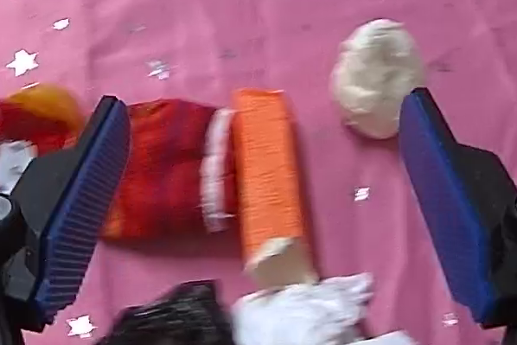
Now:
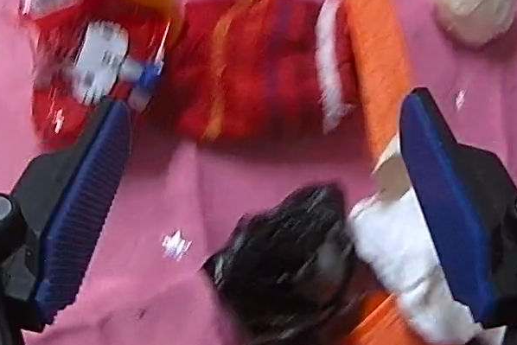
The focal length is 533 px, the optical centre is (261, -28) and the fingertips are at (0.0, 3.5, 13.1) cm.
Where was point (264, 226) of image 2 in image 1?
[135, 320]
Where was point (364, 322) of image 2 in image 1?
out of view
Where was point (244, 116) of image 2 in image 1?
[138, 219]
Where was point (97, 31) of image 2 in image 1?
[8, 147]
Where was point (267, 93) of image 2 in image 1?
[157, 199]
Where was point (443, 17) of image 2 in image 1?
[344, 115]
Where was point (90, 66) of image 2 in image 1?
[3, 176]
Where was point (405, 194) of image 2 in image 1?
[288, 288]
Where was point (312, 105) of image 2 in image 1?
[196, 211]
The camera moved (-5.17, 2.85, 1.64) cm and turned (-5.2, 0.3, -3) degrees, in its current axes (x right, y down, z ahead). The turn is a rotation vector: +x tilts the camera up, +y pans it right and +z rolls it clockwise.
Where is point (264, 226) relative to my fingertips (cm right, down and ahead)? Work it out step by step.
In image 1: (135, 320)
Lens distortion: too large to triangulate
Estimated depth ≈ 14.3 cm
Right of the camera ≈ 0.1 cm
Down from the camera ≈ 7.4 cm
Offset = (right, down, depth) - fingertips = (0.1, 7.4, 14.3) - (0.0, 3.5, 13.1) = (0.1, 3.9, 1.2) cm
Would the fingertips close on that exact spot? no
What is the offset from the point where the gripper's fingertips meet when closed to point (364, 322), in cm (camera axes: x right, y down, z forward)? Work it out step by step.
In image 1: out of view, so can't triangulate
Estimated depth ≈ 14.4 cm
Right of the camera ≈ 3.4 cm
Down from the camera ≈ 11.4 cm
Offset = (right, down, depth) - fingertips = (3.4, 11.4, 14.4) - (0.0, 3.5, 13.1) = (3.4, 7.9, 1.3) cm
Would the fingertips close on that exact spot? no
